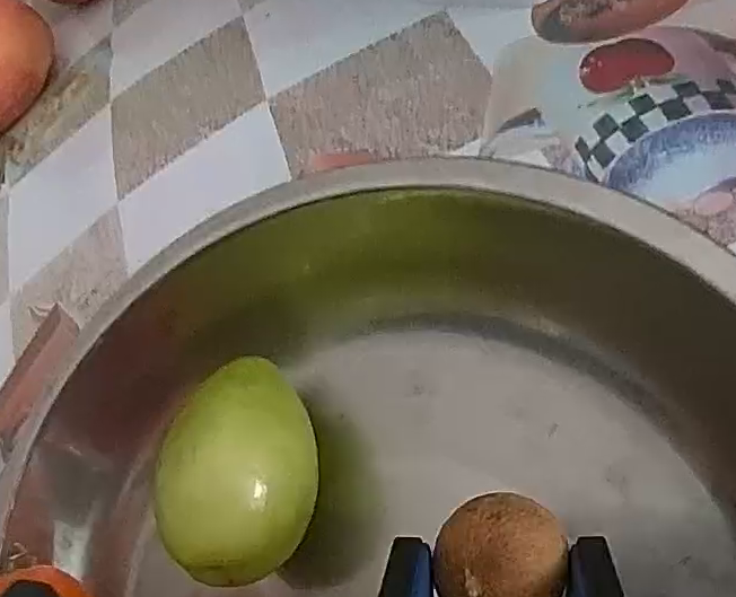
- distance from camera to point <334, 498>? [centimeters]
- 16.3 centimeters or so.
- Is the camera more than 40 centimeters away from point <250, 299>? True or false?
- false
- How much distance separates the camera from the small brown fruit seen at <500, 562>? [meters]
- It's 0.104 meters away.
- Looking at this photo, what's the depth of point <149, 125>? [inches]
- It's roughly 10.0 inches from the lens.
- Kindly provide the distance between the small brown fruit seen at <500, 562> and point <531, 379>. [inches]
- Straight line: 2.1 inches.
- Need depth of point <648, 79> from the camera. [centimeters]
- I'd say 17.0 centimeters.
